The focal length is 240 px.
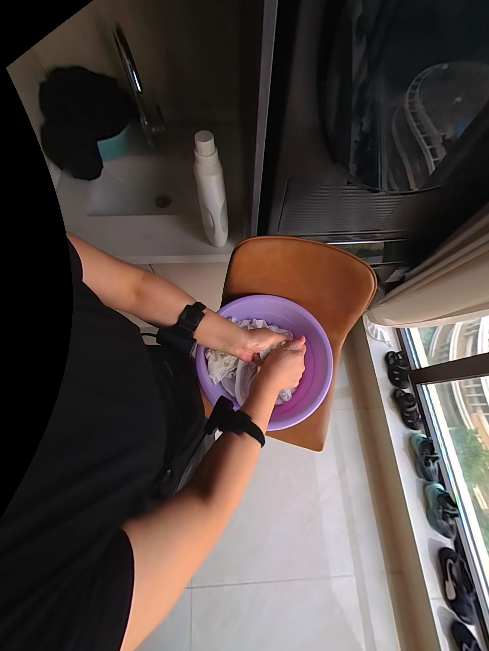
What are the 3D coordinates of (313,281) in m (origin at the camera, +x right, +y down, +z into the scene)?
(0.156, -0.100, 0.542)

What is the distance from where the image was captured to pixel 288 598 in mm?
1098

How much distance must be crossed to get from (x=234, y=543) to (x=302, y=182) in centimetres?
149.1

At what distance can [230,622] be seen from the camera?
1.07 m

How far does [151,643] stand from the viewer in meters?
1.06

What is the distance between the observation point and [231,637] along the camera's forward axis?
105.8cm

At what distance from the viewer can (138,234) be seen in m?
0.78

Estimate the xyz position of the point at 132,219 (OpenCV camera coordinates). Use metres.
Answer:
(-0.372, -0.350, 0.790)

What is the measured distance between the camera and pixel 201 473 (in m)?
0.35

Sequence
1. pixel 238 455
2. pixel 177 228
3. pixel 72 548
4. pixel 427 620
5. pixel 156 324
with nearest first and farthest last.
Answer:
pixel 72 548 < pixel 238 455 < pixel 156 324 < pixel 177 228 < pixel 427 620

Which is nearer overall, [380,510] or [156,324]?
[156,324]

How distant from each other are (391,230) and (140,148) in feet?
3.05

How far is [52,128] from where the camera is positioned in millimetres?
786

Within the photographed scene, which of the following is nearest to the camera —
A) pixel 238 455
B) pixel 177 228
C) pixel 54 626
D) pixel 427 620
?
pixel 54 626

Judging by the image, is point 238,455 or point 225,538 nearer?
point 238,455

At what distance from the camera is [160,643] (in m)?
1.06

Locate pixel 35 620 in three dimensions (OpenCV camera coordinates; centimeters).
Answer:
(-12.1, 17.1, 13.8)

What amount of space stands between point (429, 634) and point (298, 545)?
0.66m

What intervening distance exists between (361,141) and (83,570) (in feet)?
4.58

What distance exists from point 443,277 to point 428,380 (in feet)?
1.96

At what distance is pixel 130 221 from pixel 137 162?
1.057 feet

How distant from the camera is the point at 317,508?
119.9 centimetres

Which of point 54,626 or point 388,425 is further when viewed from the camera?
point 388,425
